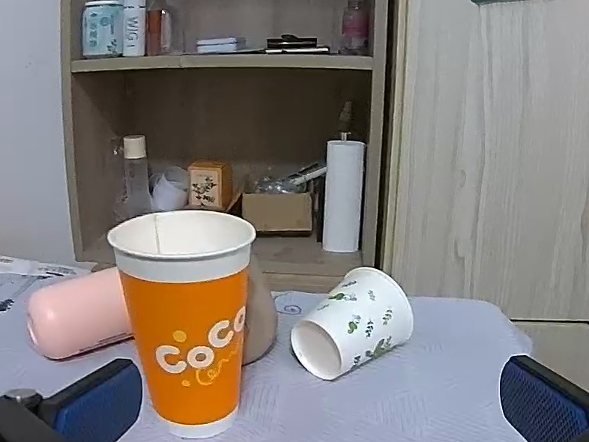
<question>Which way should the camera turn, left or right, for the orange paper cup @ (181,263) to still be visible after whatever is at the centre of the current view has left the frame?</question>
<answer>Left.</answer>
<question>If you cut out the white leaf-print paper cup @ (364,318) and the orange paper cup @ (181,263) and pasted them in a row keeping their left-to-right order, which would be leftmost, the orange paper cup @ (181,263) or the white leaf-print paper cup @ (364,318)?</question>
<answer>The orange paper cup.</answer>
